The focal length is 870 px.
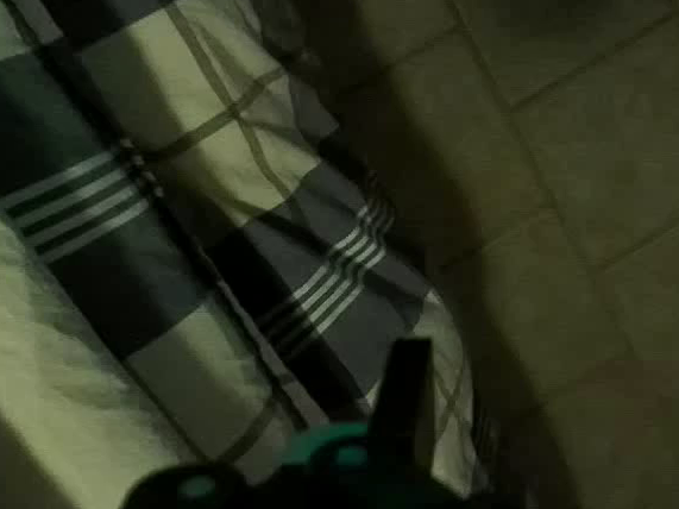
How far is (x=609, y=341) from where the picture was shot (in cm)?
143.1

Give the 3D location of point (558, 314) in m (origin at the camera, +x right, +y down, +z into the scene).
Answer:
(0.360, 0.100, 1.406)

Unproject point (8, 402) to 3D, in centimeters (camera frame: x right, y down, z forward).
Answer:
(-13.3, 6.1, 39.1)

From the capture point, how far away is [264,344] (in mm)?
569

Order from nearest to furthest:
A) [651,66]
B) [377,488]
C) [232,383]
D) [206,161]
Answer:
1. [377,488]
2. [232,383]
3. [206,161]
4. [651,66]

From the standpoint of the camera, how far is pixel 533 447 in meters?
1.479

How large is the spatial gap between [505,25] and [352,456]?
121.8 cm

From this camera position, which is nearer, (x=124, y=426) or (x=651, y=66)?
(x=124, y=426)

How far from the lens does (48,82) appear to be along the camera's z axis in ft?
1.598

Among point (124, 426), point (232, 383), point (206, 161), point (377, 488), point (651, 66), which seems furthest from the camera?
point (651, 66)

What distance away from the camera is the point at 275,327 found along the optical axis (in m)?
0.645

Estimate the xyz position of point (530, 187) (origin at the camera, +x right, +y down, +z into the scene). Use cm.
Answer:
(29.7, -10.6, 133.5)

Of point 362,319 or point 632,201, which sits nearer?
point 362,319

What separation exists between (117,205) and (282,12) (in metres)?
0.286

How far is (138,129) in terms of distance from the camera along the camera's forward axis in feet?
1.983

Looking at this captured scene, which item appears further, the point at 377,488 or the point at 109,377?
the point at 109,377

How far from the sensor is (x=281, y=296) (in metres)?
0.651

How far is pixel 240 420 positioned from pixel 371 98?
2.689ft

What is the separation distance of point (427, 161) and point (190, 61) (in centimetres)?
72.4

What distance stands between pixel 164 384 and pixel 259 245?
6.91 inches

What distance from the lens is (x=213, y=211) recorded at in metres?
0.635

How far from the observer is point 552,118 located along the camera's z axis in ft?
4.274

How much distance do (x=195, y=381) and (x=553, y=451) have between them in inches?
43.75
